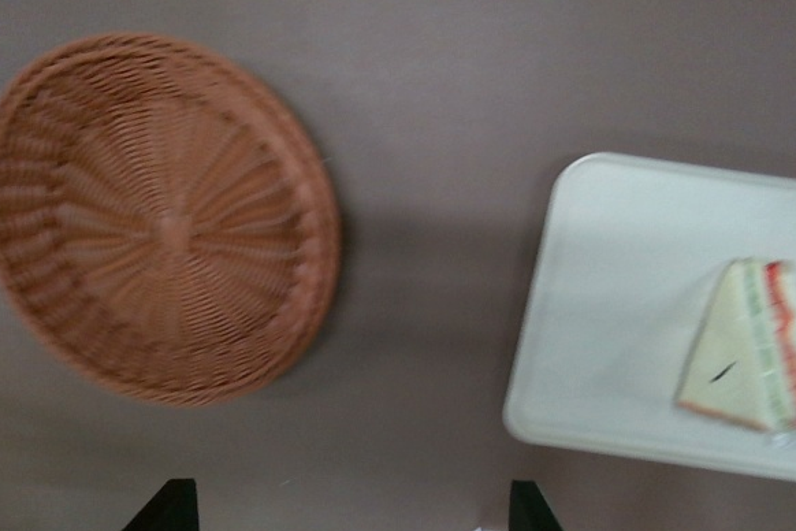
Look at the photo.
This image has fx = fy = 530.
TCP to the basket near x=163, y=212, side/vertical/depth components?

left: 7 inches, up: 4 inches and forward: 12 inches

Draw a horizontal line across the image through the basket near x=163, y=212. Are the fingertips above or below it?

below

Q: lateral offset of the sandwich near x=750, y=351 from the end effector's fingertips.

right: 11 inches

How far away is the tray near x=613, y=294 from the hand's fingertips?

15 inches

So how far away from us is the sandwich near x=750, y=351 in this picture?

16 inches

